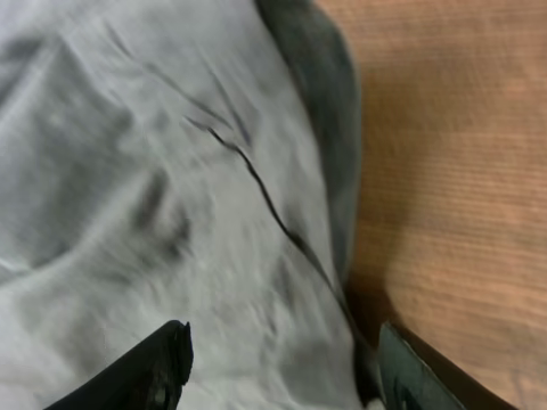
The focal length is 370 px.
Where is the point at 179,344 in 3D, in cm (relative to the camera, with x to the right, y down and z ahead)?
(-2.3, 3.5, 9.3)

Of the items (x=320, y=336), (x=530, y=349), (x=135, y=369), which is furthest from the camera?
(x=320, y=336)

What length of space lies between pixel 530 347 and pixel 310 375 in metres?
0.066

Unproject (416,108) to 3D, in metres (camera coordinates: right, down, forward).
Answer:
(0.046, -0.031, 0.116)

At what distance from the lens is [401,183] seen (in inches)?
4.61

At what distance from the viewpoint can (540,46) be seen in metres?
0.101

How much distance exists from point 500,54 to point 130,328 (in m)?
0.164

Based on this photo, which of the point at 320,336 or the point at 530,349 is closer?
the point at 530,349

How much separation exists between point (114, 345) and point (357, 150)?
0.410ft

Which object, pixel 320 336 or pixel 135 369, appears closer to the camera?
pixel 135 369

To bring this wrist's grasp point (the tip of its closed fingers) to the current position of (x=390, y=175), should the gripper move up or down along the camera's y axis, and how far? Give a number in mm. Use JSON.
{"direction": "up", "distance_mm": 44}

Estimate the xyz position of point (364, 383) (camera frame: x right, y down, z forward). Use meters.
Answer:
(0.029, 0.058, 0.119)

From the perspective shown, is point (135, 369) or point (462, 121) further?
point (462, 121)

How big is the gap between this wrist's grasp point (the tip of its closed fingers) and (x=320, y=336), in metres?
0.031

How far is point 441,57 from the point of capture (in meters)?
0.113

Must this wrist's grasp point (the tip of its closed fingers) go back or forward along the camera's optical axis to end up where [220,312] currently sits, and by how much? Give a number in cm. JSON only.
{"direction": "forward", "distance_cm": 4.2}

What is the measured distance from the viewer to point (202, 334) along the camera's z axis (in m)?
0.139

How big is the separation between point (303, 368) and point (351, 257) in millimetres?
41

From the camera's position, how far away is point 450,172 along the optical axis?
0.362 ft

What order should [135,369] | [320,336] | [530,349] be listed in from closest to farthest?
[135,369] < [530,349] < [320,336]

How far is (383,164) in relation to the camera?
0.120 metres

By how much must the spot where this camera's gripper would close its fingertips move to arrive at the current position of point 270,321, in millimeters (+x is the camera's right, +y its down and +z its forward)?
(-4, 6, 33)

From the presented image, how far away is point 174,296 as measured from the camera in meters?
0.145

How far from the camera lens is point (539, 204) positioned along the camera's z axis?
0.326ft

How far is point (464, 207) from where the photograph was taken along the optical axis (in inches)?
4.26

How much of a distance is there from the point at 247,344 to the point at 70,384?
8.7 centimetres
